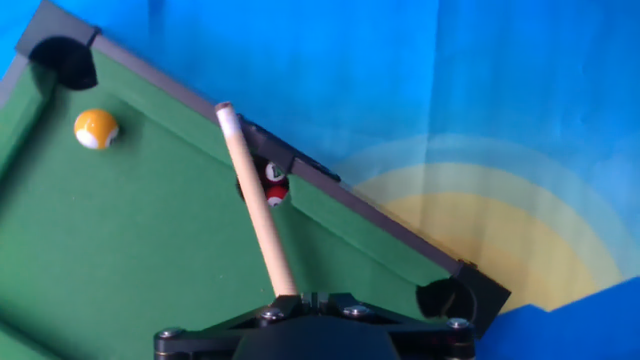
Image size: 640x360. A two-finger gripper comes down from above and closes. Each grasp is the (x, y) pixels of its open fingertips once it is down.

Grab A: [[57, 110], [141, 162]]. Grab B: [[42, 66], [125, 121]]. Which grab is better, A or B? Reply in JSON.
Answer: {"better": "A", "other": "blocked"}

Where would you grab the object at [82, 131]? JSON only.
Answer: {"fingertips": [[104, 93], [104, 165]]}

